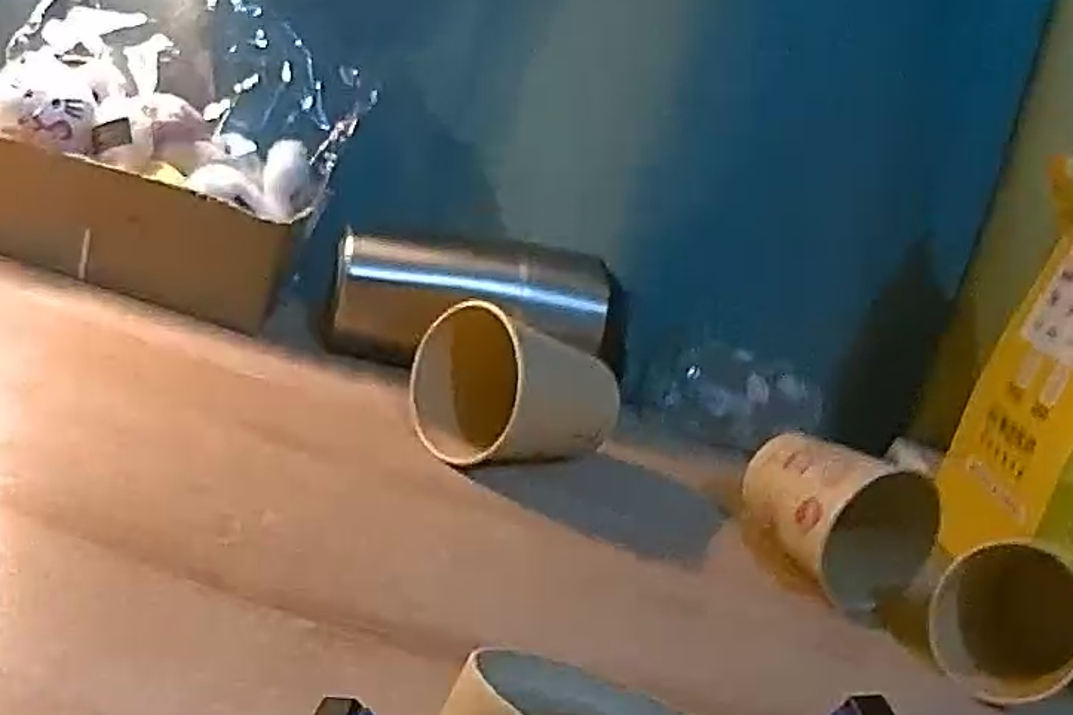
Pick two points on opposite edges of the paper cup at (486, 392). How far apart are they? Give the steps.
Real size: about 9.8 cm
Edge pixels: (415, 354), (592, 449)
Size in pixels = sqrt((592 - 415)^2 + (449 - 354)^2) = 201 px
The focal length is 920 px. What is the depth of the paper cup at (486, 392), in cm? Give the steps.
Distance from the camera = focal length * real size / size in pixels = 920 * 9.8 / 201 = 44.9 cm
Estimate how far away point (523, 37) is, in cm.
52.9
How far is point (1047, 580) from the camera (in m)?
0.362
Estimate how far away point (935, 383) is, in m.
0.642
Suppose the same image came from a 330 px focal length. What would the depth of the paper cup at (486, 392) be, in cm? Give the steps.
Distance from the camera = focal length * real size / size in pixels = 330 * 9.8 / 201 = 16.1 cm
